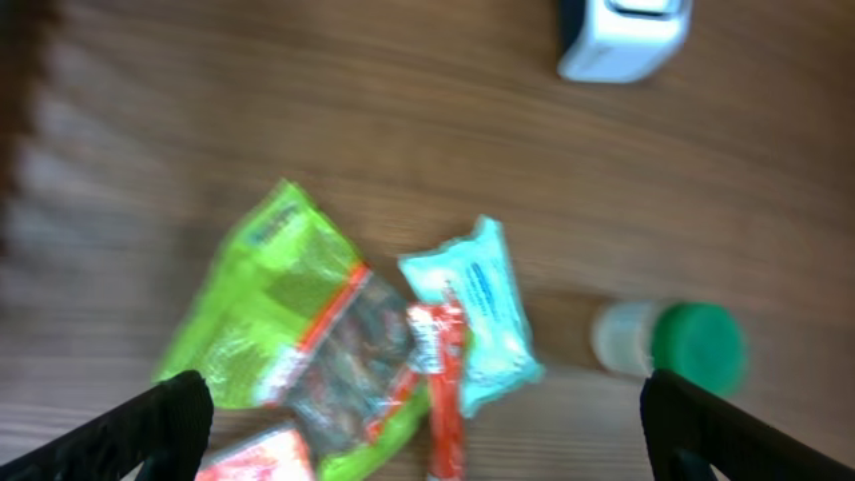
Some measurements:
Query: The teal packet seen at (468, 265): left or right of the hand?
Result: Right
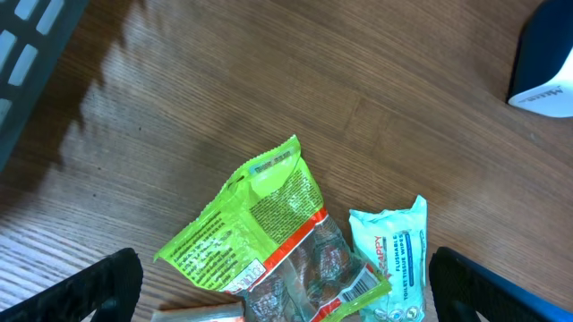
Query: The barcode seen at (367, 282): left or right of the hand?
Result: Right
